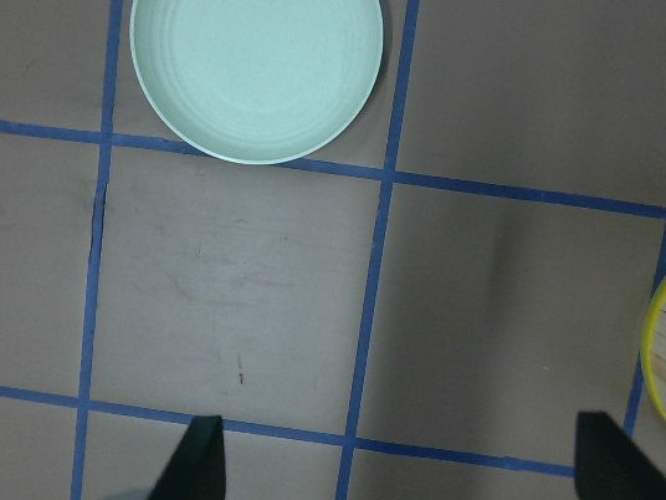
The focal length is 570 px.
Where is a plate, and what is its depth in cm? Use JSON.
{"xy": [259, 37], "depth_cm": 47.4}
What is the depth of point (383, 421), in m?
0.51
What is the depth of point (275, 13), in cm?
47.2
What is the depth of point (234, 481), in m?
0.52
